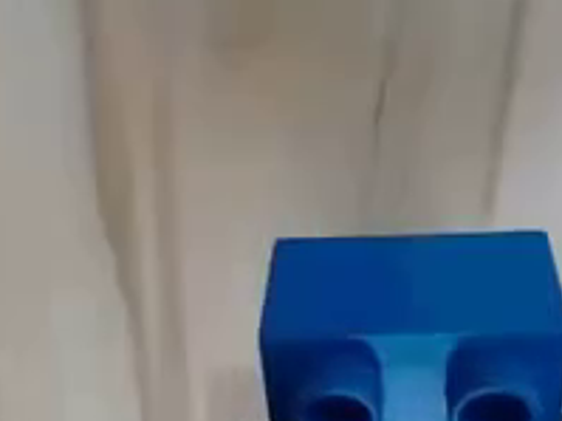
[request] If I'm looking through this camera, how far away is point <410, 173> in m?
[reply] 0.172 meters
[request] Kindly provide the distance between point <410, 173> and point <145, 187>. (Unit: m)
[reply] 0.050 meters
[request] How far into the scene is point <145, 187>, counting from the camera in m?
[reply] 0.176 meters
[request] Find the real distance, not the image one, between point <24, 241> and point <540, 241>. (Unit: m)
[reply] 0.115 meters
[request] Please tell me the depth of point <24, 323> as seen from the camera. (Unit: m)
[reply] 0.189 meters
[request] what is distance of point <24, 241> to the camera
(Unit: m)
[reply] 0.182 meters
